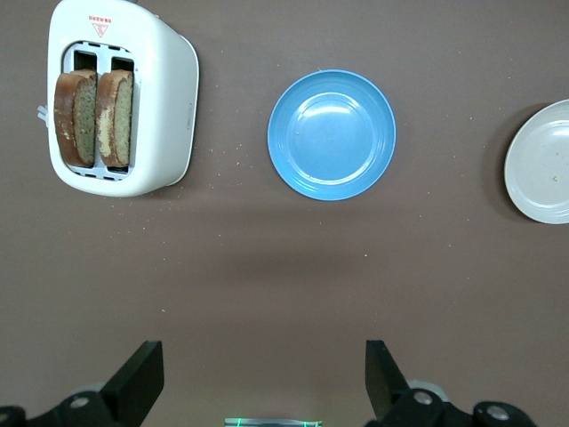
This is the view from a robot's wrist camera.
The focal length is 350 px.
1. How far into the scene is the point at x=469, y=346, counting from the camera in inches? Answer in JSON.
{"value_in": 25.5}
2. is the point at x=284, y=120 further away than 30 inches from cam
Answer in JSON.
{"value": false}
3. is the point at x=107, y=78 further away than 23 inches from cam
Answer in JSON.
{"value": false}
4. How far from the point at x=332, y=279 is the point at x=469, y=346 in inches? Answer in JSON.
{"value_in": 11.7}
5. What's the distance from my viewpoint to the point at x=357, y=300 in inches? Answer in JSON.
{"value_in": 24.6}
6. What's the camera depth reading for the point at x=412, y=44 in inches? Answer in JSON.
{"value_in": 20.5}
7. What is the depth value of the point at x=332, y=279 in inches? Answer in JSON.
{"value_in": 24.2}
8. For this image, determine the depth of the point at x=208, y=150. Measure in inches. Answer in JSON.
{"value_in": 22.1}
